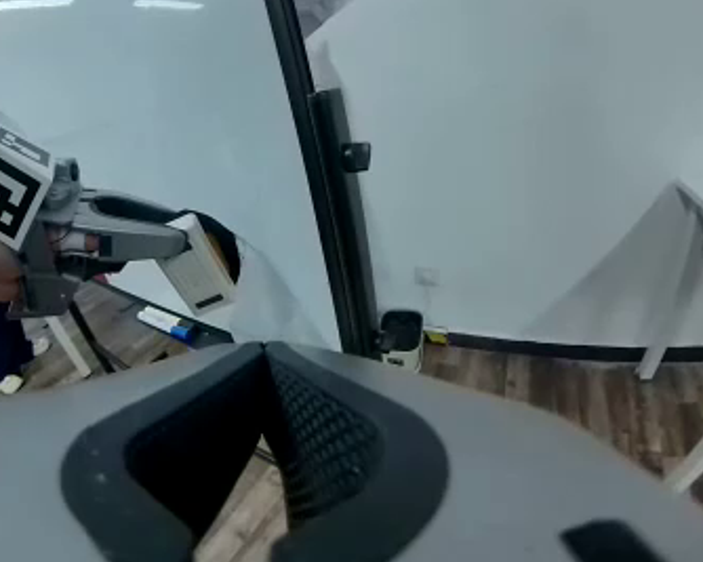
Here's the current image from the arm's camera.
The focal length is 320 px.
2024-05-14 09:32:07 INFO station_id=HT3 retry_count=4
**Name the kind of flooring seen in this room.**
Wood-look planks

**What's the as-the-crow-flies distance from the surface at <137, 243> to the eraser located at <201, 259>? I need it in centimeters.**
6.8

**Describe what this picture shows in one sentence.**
A robotic gripper with a marker tag holds a pale block with a dark side against a whiteboard, while another gripper's dark fingertips fill the foreground above a wood-look floor.

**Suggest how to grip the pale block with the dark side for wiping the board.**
Hold it by its pale sides, dark side facing the board.

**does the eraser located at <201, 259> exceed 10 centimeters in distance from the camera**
yes

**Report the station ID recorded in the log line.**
HT3

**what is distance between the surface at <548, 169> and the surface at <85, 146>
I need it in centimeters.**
124.7

